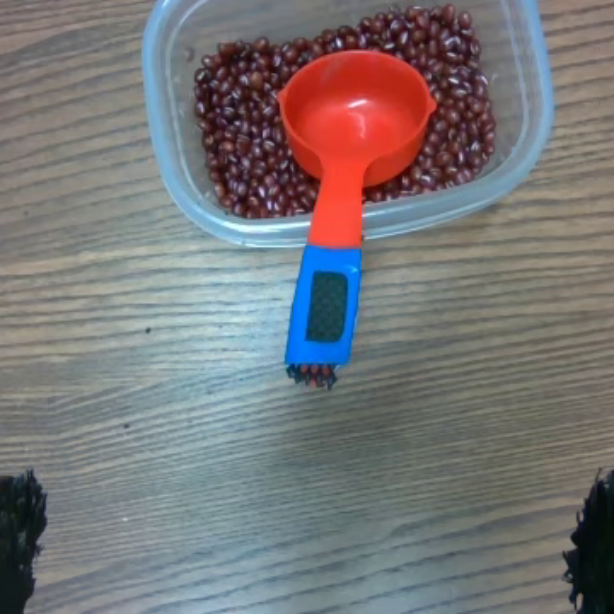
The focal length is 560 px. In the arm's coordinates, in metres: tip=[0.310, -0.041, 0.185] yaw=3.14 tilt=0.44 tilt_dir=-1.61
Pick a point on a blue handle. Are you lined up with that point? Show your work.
Blue handle: pixel (318, 340)
Where the gripper would land: (312, 373)
Error right in the image ≈ 0.002 m
Error up in the image ≈ 0.023 m
Image right, in the arm's axes = (cos(yaw), sin(yaw)) = (cos(3.14), sin(3.14)) = (-1.000, 0.002)
Image up, in the arm's axes = (-sin(yaw), cos(yaw)) = (-0.002, -1.000)
Move = error right × image right + error up × image up = 0.002 × (-1.000, 0.002) + 0.023 × (-0.002, -1.000) = (-0.002, -0.023) m
New position = tip + move = (0.310, -0.041) + (-0.002, -0.023) = (0.308, -0.064) m
Length of the move = √((-0.002)² + (-0.023)²) = 0.023 m
Lined up (within 0.02 m)? 0.023 ≥ 0.02, so no
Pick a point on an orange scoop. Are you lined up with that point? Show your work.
Orange scoop: pixel (357, 103)
Where the gripper would land: (312, 373)
Error right in the image ≈ 0.021 m
Error up in the image ≈ 0.133 m
Image right, in the arm's axes = (cos(yaw), sin(yaw)) = (cos(3.14), sin(3.14)) = (-1.000, 0.002)
Image up, in the arm's axes = (-sin(yaw), cos(yaw)) = (-0.002, -1.000)
Move = error right × image right + error up × image up = 0.021 × (-1.000, 0.002) + 0.133 × (-0.002, -1.000) = (-0.021, -0.133) m
New position = tip + move = (0.310, -0.041) + (-0.021, -0.133) = (0.289, -0.174) m
Length of the move = √((-0.021)² + (-0.133)²) = 0.135 m
Lined up (within 0.02 m)? 0.135 ≥ 0.02, so no
